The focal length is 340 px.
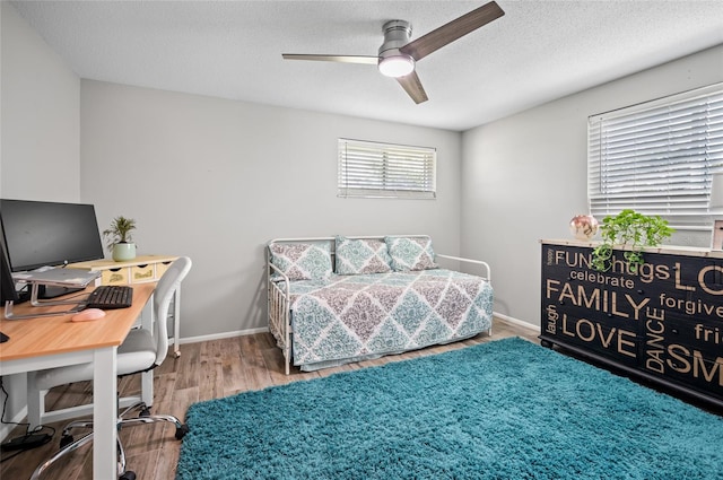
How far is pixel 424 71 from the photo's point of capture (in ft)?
8.57

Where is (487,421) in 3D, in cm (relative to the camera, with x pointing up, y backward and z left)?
(-99, -183, -69)

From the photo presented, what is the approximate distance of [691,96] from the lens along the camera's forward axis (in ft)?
7.62

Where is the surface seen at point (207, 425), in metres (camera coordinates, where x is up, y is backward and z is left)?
(-0.99, -1.79, 0.82)

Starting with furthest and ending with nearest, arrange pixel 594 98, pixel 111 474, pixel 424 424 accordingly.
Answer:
pixel 594 98 > pixel 424 424 > pixel 111 474

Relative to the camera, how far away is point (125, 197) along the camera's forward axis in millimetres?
2898

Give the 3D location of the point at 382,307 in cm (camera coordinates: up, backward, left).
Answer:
(-56, -275, -17)

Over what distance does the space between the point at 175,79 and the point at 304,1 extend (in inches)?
62.6

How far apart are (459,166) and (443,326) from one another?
7.59 feet

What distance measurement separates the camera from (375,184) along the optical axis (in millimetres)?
3908

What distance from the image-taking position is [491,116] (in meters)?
3.76

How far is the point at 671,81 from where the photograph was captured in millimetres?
2426

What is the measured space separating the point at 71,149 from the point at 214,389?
84.2 inches

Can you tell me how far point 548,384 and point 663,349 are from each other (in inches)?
28.7

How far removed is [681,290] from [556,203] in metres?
1.38

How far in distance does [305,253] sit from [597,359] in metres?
2.56

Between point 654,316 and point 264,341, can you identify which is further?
point 264,341

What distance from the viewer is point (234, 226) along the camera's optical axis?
3262 millimetres

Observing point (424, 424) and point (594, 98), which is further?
point (594, 98)

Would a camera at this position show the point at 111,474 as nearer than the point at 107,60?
Yes

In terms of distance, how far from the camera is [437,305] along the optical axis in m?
2.97

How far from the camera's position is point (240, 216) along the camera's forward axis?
3281 mm

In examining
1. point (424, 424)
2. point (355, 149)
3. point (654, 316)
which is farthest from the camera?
point (355, 149)
